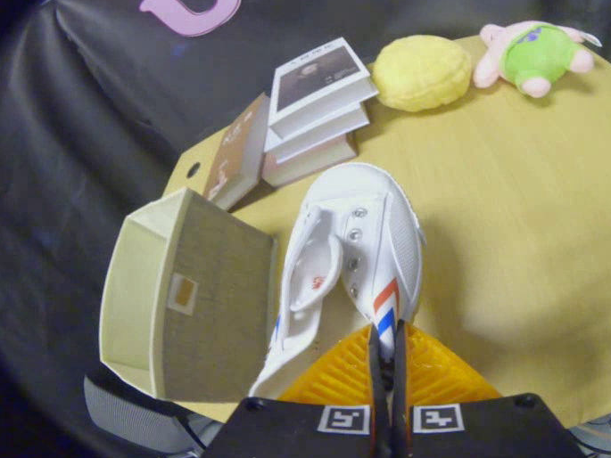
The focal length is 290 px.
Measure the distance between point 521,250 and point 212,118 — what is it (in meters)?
1.021

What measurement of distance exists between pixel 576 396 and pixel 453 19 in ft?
2.913

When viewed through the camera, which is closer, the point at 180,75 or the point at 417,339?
the point at 417,339

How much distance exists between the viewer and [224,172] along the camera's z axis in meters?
0.514

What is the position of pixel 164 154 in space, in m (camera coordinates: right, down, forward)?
(-0.584, -0.316, 1.042)

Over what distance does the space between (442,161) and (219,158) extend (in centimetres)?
45.4

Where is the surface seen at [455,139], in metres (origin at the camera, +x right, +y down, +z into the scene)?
(0.198, -0.143, 0.344)

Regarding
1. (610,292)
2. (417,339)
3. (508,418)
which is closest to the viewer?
(508,418)

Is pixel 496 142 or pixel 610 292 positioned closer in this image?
pixel 610 292

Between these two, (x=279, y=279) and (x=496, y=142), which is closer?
(x=496, y=142)

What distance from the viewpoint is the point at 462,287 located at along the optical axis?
263 millimetres

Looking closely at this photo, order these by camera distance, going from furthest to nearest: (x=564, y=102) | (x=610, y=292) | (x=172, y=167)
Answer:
(x=172, y=167)
(x=564, y=102)
(x=610, y=292)

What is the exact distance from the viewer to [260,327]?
0.364m

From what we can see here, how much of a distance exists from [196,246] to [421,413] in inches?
11.61

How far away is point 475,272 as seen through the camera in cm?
26.1

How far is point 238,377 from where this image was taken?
0.297 m

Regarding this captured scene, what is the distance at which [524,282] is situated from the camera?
22.5cm

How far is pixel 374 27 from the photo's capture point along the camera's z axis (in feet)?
1.905

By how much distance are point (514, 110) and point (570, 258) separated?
10.20 inches

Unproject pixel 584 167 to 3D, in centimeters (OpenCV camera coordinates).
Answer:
(31.8, -8.2, 21.8)

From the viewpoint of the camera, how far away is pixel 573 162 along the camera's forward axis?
230mm

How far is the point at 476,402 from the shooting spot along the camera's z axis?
60 mm

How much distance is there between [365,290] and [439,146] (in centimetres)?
30.6
